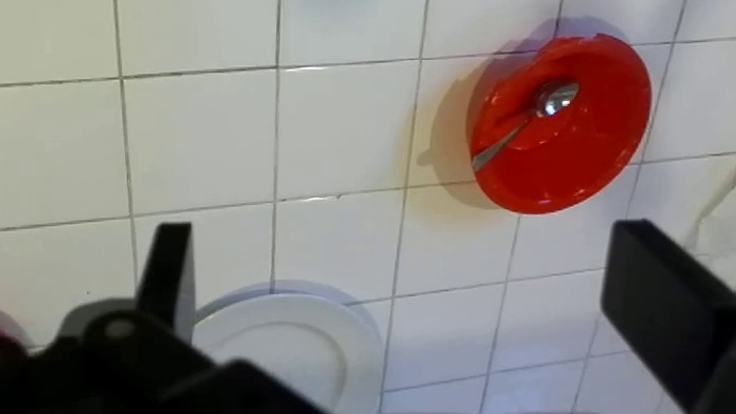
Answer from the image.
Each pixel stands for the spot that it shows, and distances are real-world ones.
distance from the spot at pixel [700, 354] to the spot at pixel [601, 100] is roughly 519 millimeters
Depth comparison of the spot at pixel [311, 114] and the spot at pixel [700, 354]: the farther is the spot at pixel [311, 114].
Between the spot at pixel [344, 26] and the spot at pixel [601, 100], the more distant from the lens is the spot at pixel [601, 100].
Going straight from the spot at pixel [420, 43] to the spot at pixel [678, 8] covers 216 millimeters.
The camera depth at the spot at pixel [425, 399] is 776 millimeters.
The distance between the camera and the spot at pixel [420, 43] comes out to 572 millimeters.
